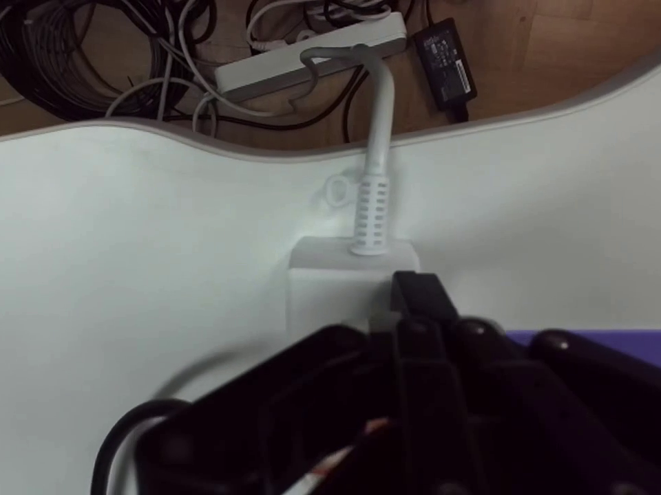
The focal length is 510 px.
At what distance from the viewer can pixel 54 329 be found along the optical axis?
23.1 centimetres

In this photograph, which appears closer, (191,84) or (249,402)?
(249,402)

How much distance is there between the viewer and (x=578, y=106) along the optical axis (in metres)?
0.198

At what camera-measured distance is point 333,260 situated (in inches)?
7.48

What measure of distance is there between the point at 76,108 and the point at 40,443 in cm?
81.0

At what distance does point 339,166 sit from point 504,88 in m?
0.806

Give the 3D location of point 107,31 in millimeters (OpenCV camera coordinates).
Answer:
(-389, -378, 881)

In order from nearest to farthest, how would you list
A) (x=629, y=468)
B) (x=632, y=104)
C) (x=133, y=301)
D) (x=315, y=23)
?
(x=629, y=468) < (x=632, y=104) < (x=133, y=301) < (x=315, y=23)

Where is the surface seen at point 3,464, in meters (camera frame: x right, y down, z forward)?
(-0.165, 0.110, 0.255)

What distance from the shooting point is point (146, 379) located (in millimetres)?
238

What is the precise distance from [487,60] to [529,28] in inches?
3.31

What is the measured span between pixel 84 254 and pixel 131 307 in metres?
0.031

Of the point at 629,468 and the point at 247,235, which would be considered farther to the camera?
the point at 247,235

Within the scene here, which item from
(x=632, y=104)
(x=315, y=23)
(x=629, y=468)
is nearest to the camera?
(x=629, y=468)

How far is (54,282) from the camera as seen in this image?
0.223m

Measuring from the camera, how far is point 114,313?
22.8 centimetres

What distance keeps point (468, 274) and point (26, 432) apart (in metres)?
0.226

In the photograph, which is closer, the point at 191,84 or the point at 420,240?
the point at 420,240

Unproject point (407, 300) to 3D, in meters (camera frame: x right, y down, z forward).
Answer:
(0.022, 0.015, 0.146)

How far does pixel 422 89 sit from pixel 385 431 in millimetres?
879

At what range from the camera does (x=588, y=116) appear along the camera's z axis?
0.651 ft

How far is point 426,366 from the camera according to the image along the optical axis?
103 millimetres

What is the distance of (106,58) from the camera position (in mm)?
893
